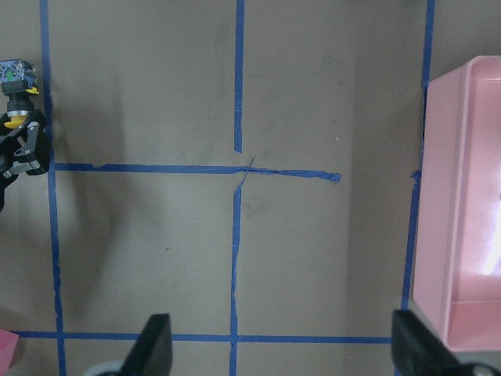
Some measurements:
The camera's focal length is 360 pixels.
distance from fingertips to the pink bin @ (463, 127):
0.318 meters
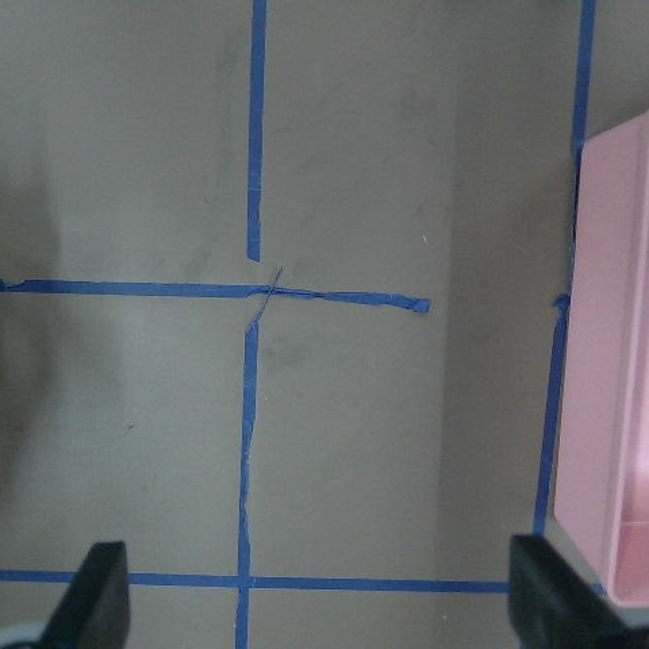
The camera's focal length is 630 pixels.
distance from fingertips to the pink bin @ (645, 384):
0.428 meters
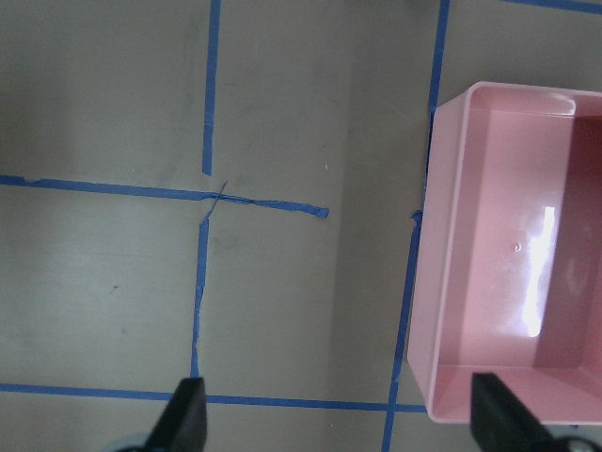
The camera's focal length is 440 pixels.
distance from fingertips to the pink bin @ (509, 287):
0.416 meters
